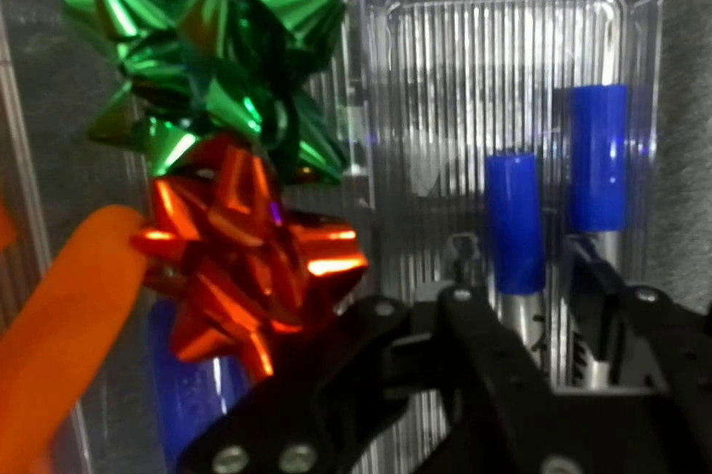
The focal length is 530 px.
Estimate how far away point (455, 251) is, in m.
0.16
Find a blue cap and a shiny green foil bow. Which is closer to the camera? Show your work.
Blue cap: at (512, 187), depth ~ 16.7 cm
Shiny green foil bow: at (216, 49), depth ~ 10.4 cm
Depths: 10.4 < 16.7
Closer: shiny green foil bow
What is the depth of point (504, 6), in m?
0.17
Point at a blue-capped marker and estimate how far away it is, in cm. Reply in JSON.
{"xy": [200, 389], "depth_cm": 14.2}
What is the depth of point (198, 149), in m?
0.11
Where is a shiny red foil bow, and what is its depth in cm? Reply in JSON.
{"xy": [261, 265], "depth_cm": 11.4}
